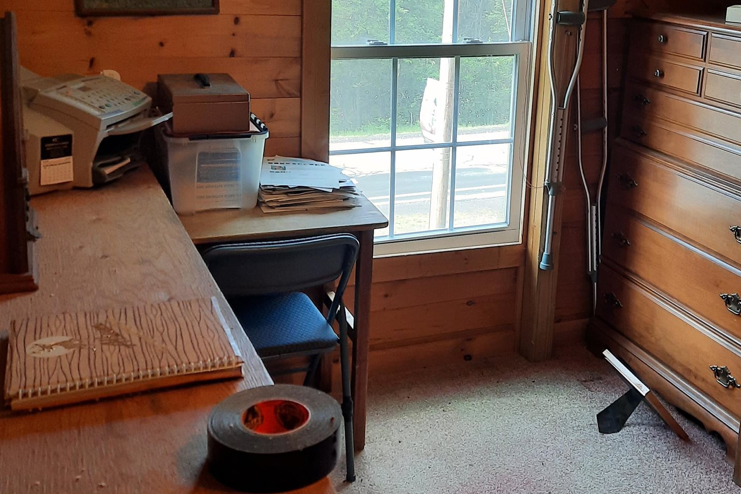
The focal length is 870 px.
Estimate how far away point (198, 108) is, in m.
2.575
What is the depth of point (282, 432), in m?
0.992
